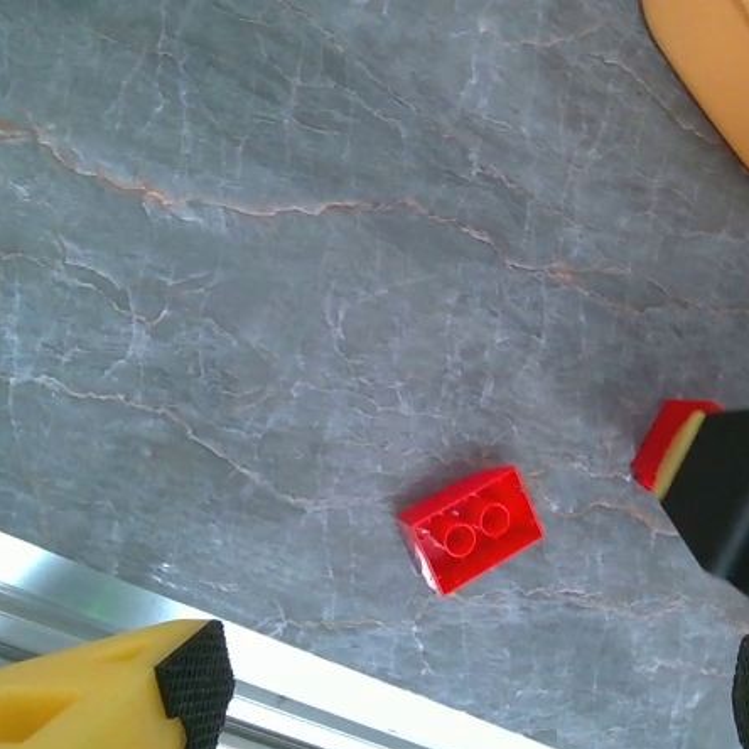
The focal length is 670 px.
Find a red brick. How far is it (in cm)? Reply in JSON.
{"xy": [473, 530], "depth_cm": 25.4}
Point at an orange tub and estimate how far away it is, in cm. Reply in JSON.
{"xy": [719, 85], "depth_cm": 28.7}
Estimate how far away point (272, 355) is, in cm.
24.4
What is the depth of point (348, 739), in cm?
26.1
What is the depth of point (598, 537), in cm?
30.1
